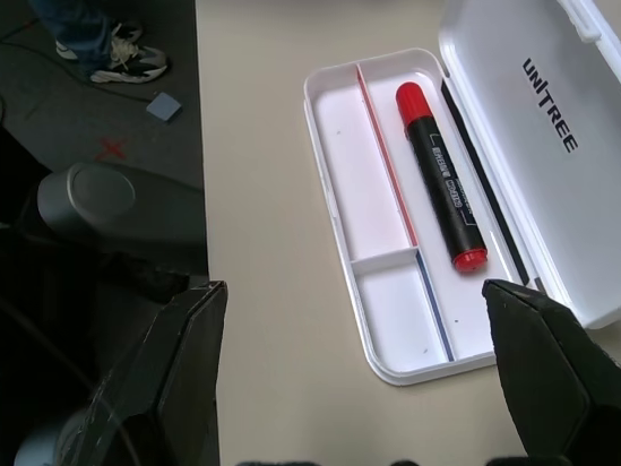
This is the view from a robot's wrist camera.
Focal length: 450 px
<question>Please work out how wide the marker is. [inches] Digits only.</question>
<answer>0.7</answer>
<question>The marker — depth (inches)? Digits only.</question>
<answer>9.5</answer>
